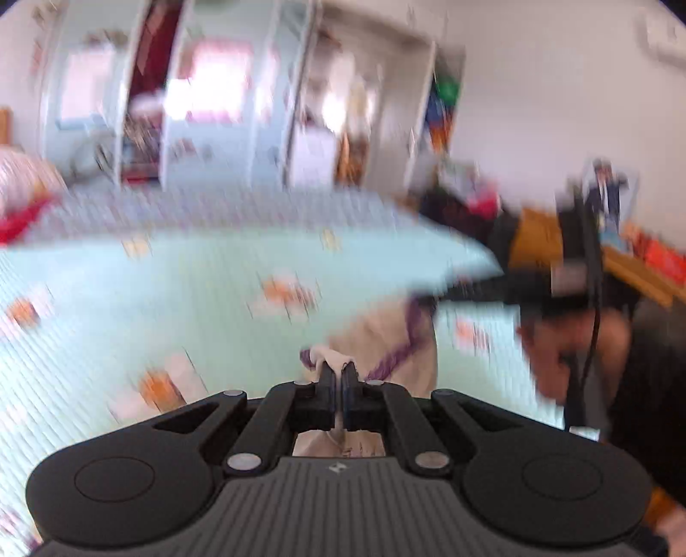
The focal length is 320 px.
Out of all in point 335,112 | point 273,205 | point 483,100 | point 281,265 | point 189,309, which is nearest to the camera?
point 189,309

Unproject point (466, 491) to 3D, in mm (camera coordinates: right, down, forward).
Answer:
(25, 38, 49)

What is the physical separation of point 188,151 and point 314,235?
175.9 centimetres

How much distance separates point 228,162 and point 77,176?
120.8cm

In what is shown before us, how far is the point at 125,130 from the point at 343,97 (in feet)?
6.319

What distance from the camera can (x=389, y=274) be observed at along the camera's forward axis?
72.0 cm

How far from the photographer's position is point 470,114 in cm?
213.0

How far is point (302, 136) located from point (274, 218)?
5.703 ft

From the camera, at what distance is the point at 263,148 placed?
7.482ft

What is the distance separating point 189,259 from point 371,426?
64.7 cm

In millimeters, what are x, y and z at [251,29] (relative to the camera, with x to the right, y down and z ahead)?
(-634, -1933, 1696)

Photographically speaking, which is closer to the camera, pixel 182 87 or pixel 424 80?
pixel 182 87

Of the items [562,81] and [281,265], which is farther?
[562,81]

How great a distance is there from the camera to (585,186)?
145.3 cm

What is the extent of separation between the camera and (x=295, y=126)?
2.278 metres

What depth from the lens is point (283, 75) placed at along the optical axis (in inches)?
80.05

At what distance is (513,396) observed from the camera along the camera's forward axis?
0.411m

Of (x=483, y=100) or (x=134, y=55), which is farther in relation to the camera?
(x=483, y=100)

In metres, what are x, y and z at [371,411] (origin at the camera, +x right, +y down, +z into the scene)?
(0.011, 0.038, 0.096)

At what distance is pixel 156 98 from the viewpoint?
1715 millimetres

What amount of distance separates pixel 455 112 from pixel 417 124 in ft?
1.191

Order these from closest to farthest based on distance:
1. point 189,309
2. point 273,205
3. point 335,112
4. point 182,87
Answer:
point 189,309, point 273,205, point 182,87, point 335,112

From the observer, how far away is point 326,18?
2.086 metres
